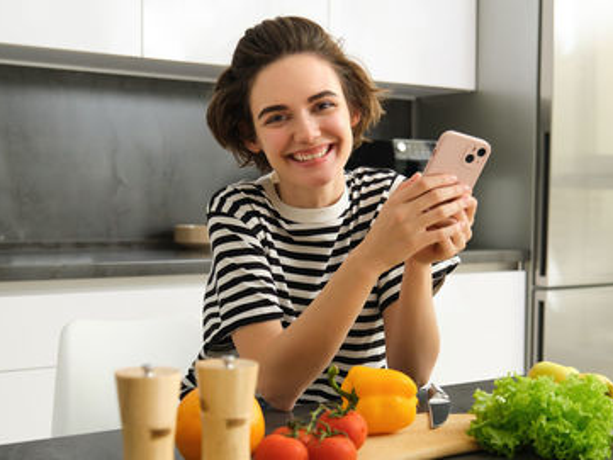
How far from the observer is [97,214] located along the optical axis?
279cm

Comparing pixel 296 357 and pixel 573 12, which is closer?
pixel 296 357

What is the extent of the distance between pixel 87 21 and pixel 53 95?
1.23 ft

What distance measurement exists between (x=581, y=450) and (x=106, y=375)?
0.77 m

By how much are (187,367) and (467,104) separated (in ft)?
6.29

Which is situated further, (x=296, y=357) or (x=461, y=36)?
(x=461, y=36)

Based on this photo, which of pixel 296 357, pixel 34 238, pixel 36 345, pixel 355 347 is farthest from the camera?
pixel 34 238

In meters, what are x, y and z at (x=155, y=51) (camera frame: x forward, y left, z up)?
(2.52, 0.42, 0.50)

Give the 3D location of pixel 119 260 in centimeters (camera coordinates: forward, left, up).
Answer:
(226, 46, -8)

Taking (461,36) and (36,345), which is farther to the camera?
(461,36)

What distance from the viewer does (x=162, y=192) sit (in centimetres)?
288

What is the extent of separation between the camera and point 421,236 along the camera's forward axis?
1.14 meters

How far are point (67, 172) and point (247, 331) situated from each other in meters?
1.64

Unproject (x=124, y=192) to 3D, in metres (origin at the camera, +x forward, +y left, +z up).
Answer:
(2.82, 0.57, 0.12)

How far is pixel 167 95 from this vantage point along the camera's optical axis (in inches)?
113

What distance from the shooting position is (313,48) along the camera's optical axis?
4.52 ft

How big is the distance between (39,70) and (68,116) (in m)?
0.16

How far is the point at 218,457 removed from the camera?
2.31ft

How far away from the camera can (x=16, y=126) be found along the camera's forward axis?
2.66 m

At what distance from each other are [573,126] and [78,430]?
80.0 inches

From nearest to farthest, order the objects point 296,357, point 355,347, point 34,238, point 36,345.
point 296,357 → point 355,347 → point 36,345 → point 34,238

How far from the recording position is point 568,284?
9.48 ft

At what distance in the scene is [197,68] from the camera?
2705 millimetres
